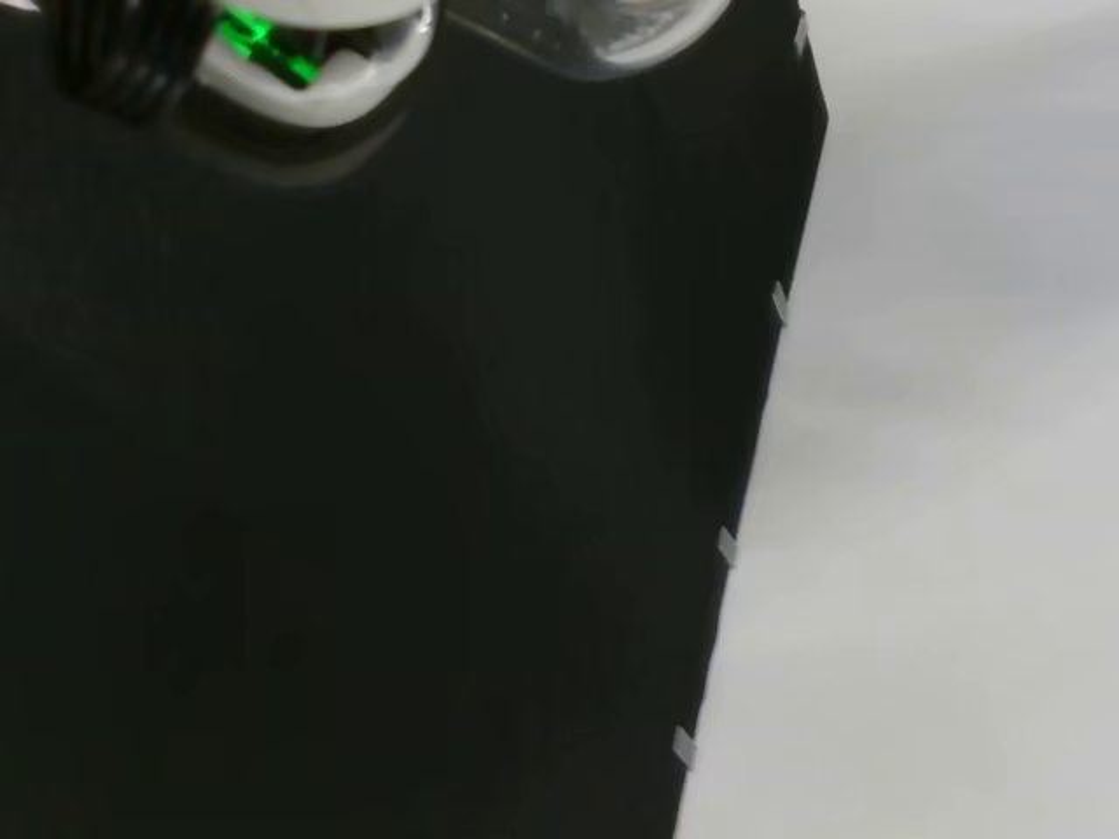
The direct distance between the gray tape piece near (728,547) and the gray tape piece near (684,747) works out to 17 centimeters.
